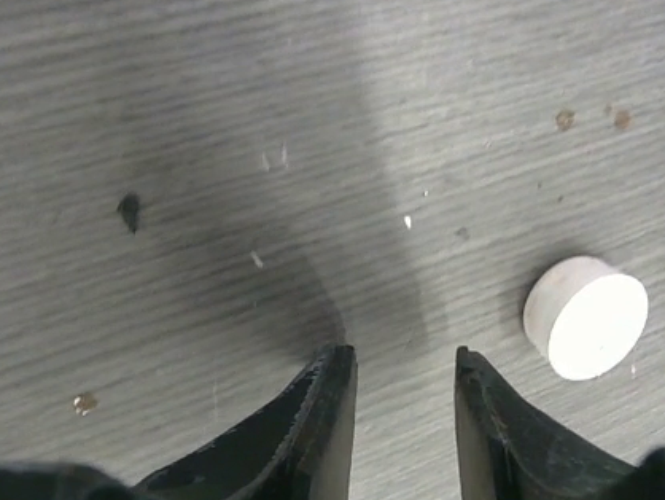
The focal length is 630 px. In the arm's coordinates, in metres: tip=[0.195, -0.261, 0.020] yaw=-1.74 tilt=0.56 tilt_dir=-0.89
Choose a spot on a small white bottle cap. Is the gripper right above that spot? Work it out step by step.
Small white bottle cap: at (586, 309)
Going straight down, the gripper lands at: (389, 343)
Error right in the picture ≈ 0.047 m
Error up in the picture ≈ 0.007 m
Picture right, in the arm's axes = (cos(yaw), sin(yaw)) = (cos(-1.74), sin(-1.74)) = (-0.168, -0.986)
Picture up, in the arm's axes = (-sin(yaw), cos(yaw)) = (0.986, -0.168)
Move = error right × picture right + error up × picture up = 0.047 × (-0.168, -0.986) + 0.007 × (0.986, -0.168) = (-0.001, -0.048) m
Goal = tip + move = (0.195, -0.261) + (-0.001, -0.048) = (0.194, -0.309) m
Length of the move = √((-0.001)² + (-0.048)²) = 0.048 m
Lined up (within 0.02 m)? 0.048 ≥ 0.02, so no
